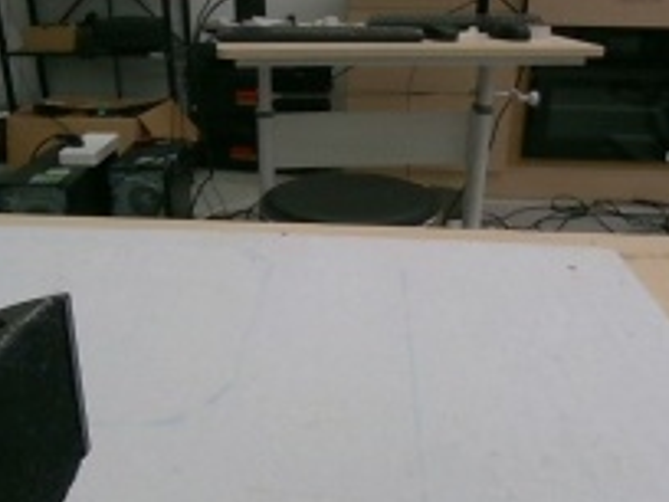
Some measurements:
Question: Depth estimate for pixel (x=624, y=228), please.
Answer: It's roughly 243.6 centimetres from the lens.

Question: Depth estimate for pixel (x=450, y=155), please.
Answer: It's roughly 201.6 centimetres from the lens.

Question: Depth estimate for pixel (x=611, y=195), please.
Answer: It's roughly 268.6 centimetres from the lens.

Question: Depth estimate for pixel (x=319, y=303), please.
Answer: It's roughly 34.7 centimetres from the lens.

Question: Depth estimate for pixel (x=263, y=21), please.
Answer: It's roughly 169.7 centimetres from the lens.

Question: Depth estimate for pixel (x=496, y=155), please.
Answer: It's roughly 267.6 centimetres from the lens.

